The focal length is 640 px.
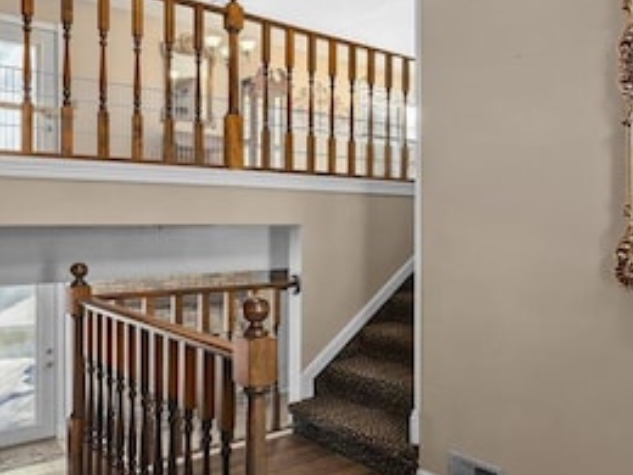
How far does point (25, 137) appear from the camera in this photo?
3132mm

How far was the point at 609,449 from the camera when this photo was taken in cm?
202

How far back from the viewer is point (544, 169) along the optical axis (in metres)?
2.24

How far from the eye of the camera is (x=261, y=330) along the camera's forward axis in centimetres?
171

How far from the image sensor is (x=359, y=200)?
4135 millimetres

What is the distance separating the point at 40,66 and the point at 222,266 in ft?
12.9

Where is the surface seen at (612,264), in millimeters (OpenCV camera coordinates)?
(1000, 89, 2009)

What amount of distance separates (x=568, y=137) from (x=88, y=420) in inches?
92.3

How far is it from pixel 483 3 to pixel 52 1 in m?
5.85

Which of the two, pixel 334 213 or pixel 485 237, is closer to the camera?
pixel 485 237

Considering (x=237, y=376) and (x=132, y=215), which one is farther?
(x=132, y=215)

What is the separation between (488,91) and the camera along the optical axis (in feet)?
8.03

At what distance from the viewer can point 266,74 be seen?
3852mm

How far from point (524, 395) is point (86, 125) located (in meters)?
5.81

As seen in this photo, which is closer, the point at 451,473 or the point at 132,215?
the point at 451,473

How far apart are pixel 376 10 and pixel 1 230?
512 centimetres

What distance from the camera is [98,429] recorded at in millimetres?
2824

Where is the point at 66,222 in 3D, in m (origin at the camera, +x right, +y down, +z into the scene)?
(-1.15, -0.07, 3.24)

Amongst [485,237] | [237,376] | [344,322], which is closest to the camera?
[237,376]

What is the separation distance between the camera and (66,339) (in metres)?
6.95

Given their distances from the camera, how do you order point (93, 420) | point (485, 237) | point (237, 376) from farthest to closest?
point (93, 420) > point (485, 237) > point (237, 376)

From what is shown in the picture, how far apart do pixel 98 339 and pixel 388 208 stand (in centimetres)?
214

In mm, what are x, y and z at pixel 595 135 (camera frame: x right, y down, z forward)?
(964, -351, 2061)
